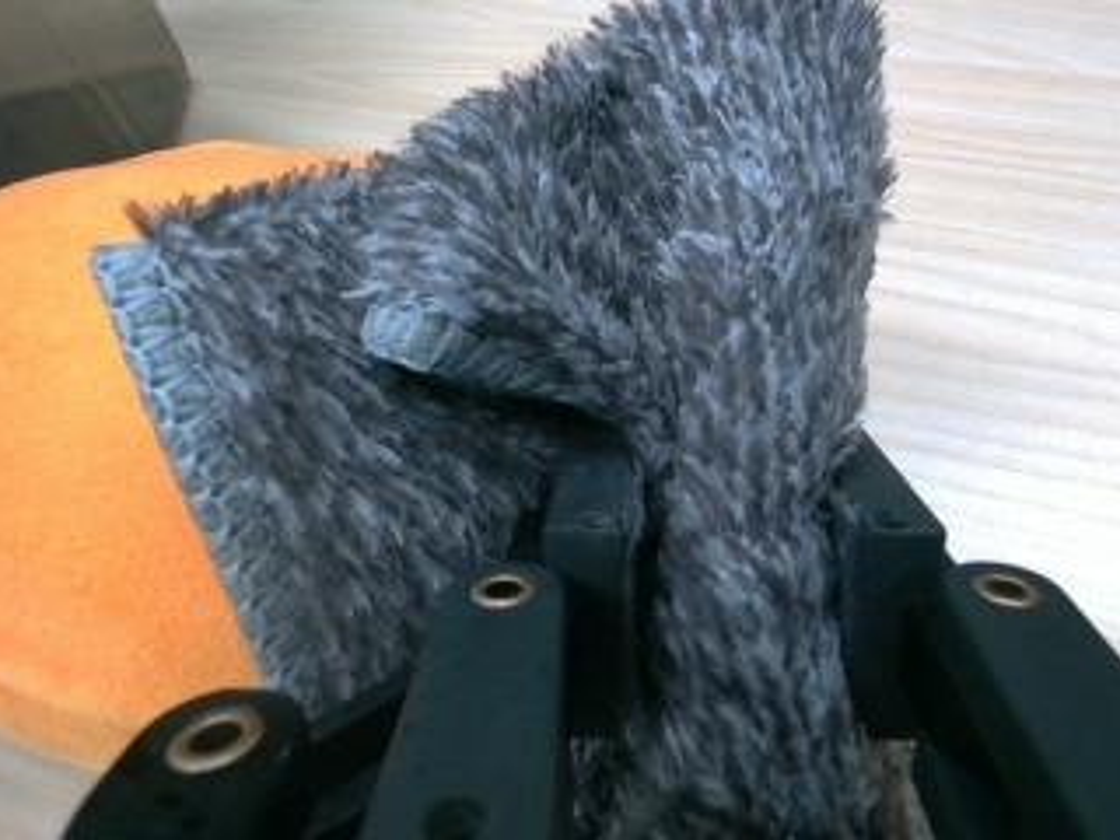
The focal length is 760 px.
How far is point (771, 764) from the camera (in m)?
0.074
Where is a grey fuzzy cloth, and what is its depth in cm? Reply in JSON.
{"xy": [600, 253], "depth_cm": 9.2}
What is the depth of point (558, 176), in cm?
9.3
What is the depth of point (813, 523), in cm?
8.1
